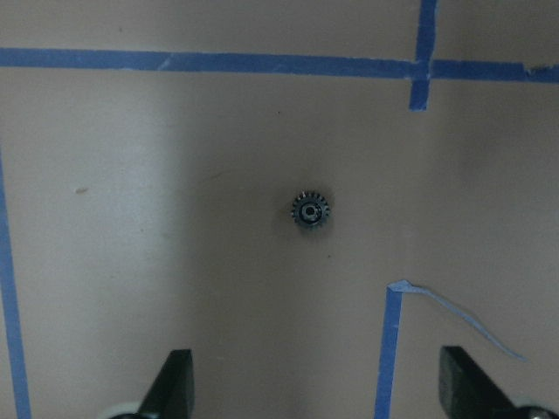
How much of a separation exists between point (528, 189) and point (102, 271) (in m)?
0.257

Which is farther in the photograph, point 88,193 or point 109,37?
point 88,193

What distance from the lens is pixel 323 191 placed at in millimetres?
234

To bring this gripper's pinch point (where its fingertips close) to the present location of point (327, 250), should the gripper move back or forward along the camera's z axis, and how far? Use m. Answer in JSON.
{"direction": "forward", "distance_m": 0.082}

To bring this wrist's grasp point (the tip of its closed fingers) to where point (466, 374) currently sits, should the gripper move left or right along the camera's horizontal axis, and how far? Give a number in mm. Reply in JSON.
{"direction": "right", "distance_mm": 45}

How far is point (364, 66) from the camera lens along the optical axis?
21.7 centimetres

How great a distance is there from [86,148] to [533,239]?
0.266m

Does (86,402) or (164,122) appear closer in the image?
(164,122)

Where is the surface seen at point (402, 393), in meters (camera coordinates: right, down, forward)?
(0.078, 0.122, 0.266)

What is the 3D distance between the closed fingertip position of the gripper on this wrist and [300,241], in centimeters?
9.0

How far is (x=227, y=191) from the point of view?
9.22 inches

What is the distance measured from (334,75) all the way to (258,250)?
109mm

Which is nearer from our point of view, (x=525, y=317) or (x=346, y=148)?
(x=346, y=148)

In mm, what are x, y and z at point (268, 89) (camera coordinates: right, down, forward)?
(-8, -65, 220)

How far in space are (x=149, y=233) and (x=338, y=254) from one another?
11.3 cm

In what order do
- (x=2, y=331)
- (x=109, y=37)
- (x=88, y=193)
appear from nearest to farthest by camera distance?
(x=109, y=37)
(x=88, y=193)
(x=2, y=331)

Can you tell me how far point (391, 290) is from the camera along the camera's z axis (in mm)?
248

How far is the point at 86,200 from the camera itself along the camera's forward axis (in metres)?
0.236

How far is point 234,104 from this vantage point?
0.222m

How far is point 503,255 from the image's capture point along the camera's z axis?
0.796 feet

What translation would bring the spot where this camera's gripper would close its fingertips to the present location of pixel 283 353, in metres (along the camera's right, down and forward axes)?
(-0.012, 0.035, 0.099)

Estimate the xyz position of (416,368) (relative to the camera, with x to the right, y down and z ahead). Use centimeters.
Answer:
(8.6, 10.4, 26.1)

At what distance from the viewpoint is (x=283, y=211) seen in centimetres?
23.7

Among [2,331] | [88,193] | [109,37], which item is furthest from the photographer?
[2,331]

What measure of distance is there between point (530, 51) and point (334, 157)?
0.118m

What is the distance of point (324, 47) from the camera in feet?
0.705

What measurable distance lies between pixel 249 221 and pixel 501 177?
148mm
